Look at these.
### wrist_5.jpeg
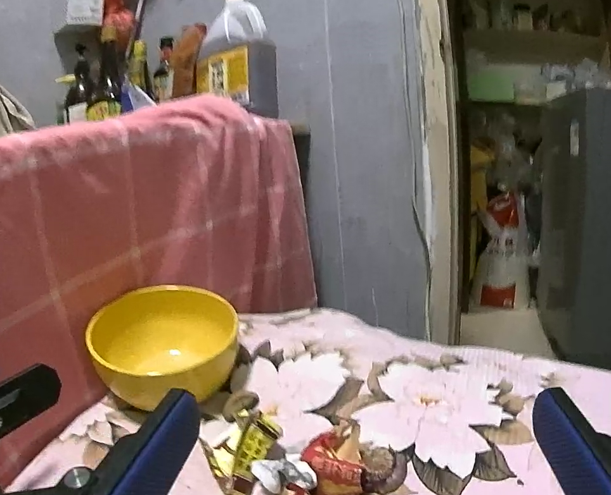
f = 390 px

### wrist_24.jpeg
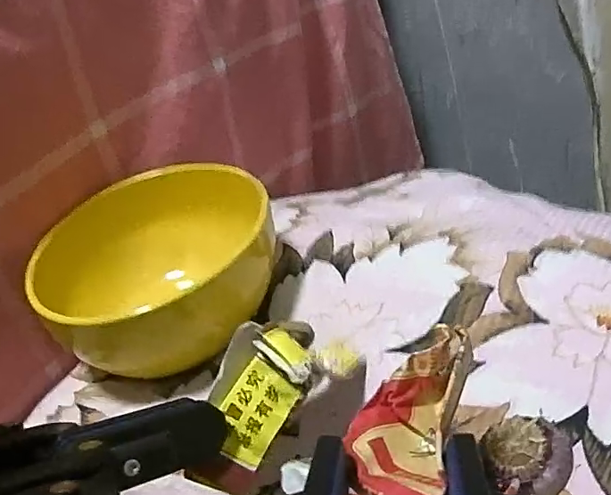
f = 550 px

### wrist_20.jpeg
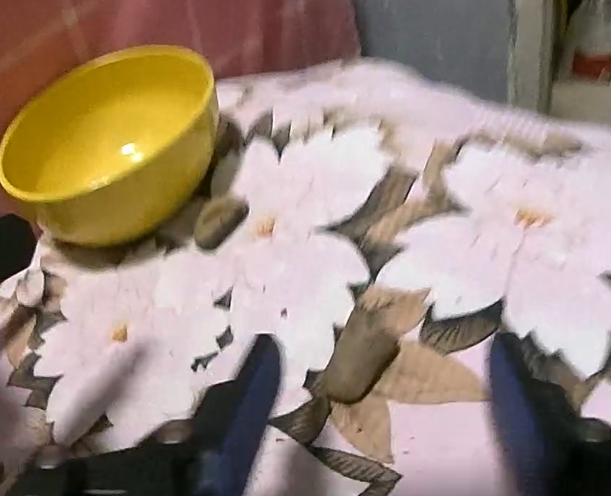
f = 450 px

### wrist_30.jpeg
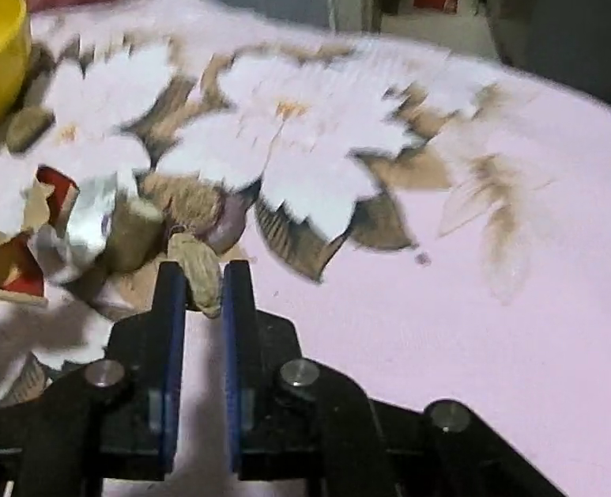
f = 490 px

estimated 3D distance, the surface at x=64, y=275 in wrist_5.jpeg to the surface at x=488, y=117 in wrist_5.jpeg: 1713 millimeters
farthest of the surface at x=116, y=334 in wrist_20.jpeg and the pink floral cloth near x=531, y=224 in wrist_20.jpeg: the surface at x=116, y=334 in wrist_20.jpeg
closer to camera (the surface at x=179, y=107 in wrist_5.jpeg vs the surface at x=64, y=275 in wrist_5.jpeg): the surface at x=64, y=275 in wrist_5.jpeg
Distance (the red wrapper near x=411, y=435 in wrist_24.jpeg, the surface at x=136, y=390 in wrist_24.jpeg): 193 millimeters
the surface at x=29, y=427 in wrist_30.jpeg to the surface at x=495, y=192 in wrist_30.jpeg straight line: 170 millimeters
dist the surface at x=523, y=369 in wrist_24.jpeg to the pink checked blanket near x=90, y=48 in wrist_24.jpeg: 293 millimeters
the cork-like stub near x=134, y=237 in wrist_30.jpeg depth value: 181 millimeters
